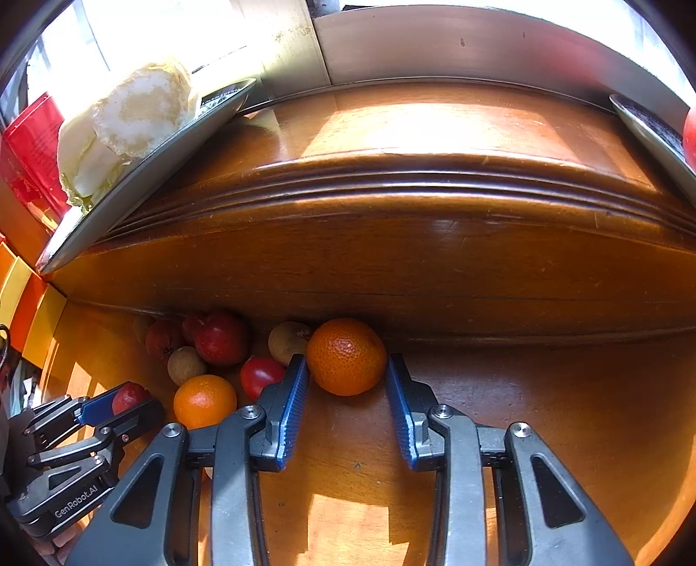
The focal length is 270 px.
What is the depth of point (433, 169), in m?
0.064
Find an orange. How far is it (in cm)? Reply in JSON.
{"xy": [346, 356], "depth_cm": 10.6}
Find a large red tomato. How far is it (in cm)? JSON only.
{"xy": [259, 372], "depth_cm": 12.1}
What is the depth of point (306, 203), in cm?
7.4
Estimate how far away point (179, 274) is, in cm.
12.1
